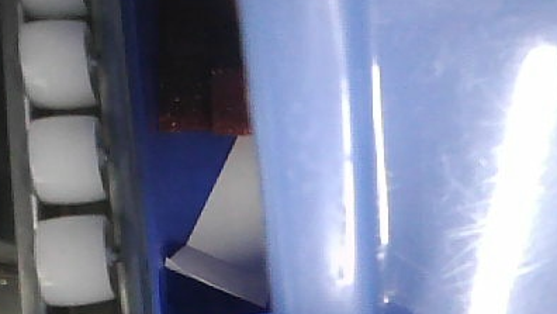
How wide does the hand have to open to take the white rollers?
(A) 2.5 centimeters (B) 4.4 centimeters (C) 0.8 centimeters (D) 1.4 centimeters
(A) 2.5 centimeters
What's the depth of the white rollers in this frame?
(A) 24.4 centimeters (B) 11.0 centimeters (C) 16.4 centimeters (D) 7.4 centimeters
(A) 24.4 centimeters
